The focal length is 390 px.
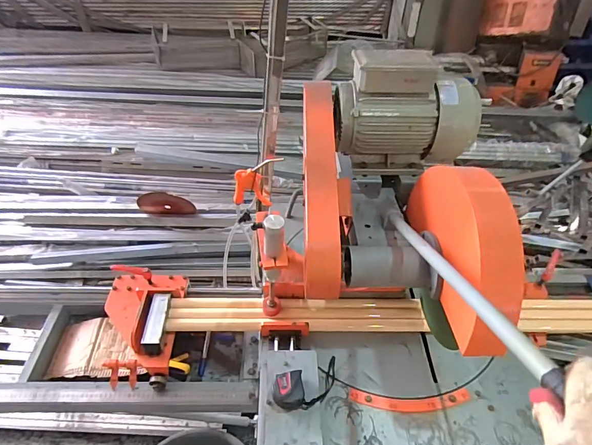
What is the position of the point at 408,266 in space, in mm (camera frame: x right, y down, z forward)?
(216, 86, 743)

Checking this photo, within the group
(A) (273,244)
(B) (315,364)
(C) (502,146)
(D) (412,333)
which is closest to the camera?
(A) (273,244)

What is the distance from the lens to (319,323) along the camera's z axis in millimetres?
889

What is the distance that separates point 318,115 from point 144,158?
1724mm

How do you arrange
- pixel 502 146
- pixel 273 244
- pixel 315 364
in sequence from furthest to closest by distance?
1. pixel 502 146
2. pixel 315 364
3. pixel 273 244

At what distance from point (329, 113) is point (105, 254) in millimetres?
1517

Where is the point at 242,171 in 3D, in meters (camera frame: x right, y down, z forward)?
(-0.118, -0.111, 0.856)

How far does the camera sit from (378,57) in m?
0.88

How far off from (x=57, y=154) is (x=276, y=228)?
239.5 centimetres

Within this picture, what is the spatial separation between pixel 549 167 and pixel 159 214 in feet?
7.60

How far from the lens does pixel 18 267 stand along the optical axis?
1906mm

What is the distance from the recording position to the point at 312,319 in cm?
88.8

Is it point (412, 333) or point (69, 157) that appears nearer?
point (412, 333)

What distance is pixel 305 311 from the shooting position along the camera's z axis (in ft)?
2.94

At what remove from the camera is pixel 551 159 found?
239.2 cm

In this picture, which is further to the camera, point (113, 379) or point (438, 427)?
point (113, 379)

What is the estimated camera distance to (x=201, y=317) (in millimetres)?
895

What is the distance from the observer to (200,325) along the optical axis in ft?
2.87

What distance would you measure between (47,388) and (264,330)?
0.50 meters

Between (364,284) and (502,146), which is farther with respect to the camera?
(502,146)

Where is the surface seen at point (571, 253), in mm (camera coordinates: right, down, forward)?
(1219, 137, 1709)

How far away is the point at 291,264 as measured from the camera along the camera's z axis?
40.45 inches

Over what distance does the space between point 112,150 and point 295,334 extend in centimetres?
204.5
